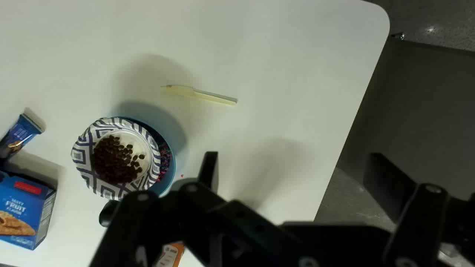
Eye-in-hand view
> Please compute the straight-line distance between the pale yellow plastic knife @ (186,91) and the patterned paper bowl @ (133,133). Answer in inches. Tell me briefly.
Straight line: 5.0 inches.
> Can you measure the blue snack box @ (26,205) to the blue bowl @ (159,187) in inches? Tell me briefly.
11.8 inches or so.
